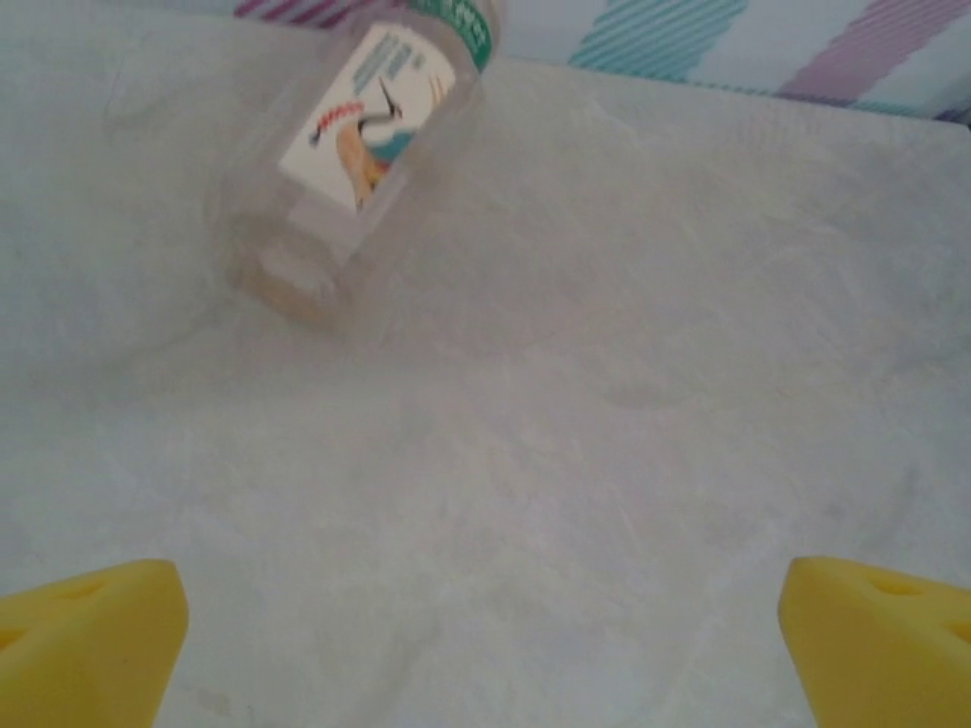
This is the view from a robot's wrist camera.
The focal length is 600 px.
### Told to pick the object farther left in the photo, which should the robot choose: the bottle at <311, 185> or the green label at <477, 26>?
The bottle.

### If pixel rows were numbered from the bottom of the photo upward, which of the bottle at <311, 185> or the green label at <477, 26> would sit on a higher-numbered row?
The green label.

### If the bottle at <311, 185> were slid sideways to the nearer side edge of the photo, which edge would it reach, right or left?
Left.

### If you spun the picture half a turn, which of the bottle at <311, 185> or the green label at <477, 26> would sit lower in the frame?
The green label.

